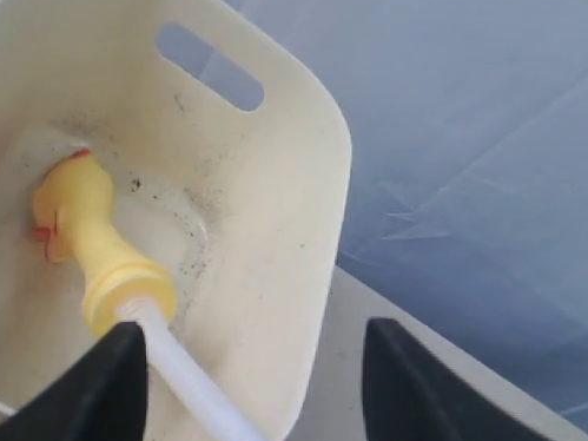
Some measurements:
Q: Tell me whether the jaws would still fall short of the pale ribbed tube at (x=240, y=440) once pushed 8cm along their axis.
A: No.
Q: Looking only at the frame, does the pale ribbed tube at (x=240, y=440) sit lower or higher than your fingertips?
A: Lower.
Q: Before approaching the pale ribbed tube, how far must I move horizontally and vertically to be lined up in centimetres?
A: left by 0.4 and down by 6.8
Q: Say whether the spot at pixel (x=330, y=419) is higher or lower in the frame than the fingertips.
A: Lower.
